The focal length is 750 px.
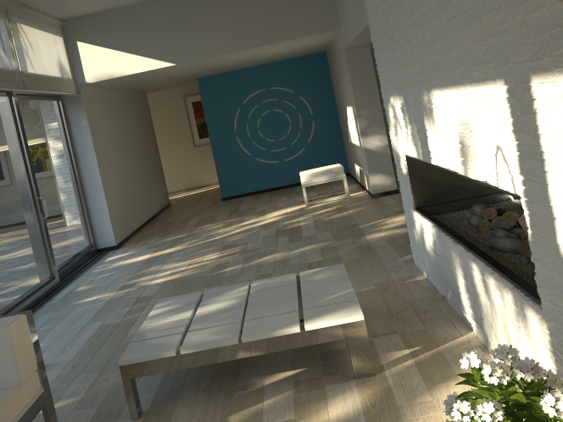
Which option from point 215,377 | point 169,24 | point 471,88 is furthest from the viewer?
point 169,24

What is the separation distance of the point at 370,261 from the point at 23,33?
14.9ft

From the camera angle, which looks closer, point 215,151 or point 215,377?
point 215,377

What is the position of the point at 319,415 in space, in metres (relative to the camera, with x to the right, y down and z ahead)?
(0.16, 0.90, 3.35)

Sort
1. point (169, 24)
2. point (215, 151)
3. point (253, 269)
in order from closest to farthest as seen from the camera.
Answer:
point (253, 269)
point (169, 24)
point (215, 151)

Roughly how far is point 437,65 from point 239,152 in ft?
31.8

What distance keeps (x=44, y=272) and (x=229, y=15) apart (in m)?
4.02

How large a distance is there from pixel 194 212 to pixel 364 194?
331 cm

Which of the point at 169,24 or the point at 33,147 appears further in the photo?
the point at 169,24

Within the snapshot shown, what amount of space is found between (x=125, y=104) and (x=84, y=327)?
6876 millimetres

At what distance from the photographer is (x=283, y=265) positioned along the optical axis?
6.69 m

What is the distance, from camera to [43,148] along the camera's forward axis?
862 centimetres

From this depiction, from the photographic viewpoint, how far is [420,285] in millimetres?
5154

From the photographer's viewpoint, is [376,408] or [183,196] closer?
[376,408]

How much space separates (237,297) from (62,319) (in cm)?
245

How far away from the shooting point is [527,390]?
2049mm

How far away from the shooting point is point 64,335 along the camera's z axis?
5.74 metres

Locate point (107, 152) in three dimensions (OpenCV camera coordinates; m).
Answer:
(-2.42, -0.82, 10.34)

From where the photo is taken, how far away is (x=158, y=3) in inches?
372

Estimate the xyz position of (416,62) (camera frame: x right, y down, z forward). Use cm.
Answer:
(73, -80, 405)

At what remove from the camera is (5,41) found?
7.33 metres

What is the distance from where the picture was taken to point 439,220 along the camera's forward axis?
15.2 feet

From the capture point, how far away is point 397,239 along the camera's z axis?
6843 mm
